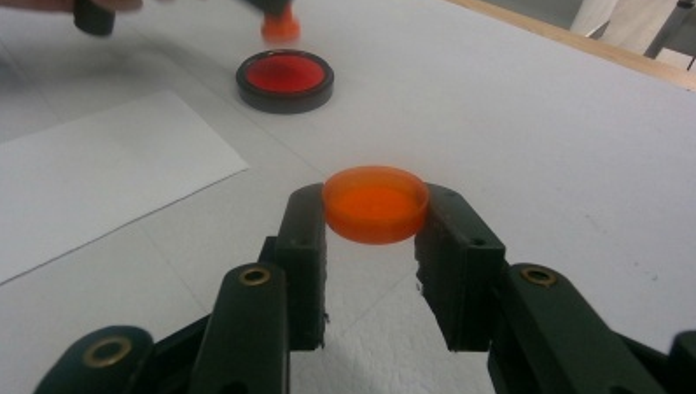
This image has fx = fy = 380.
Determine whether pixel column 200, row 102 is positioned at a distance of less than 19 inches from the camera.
Yep.
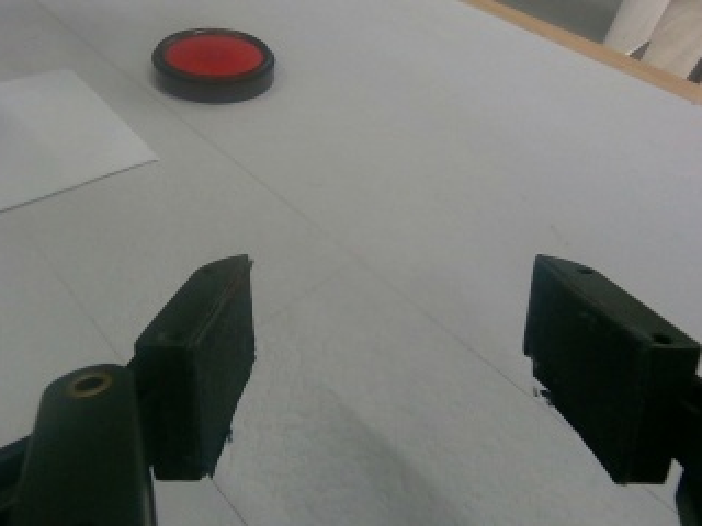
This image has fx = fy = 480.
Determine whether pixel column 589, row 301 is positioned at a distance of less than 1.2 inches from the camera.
Nope.
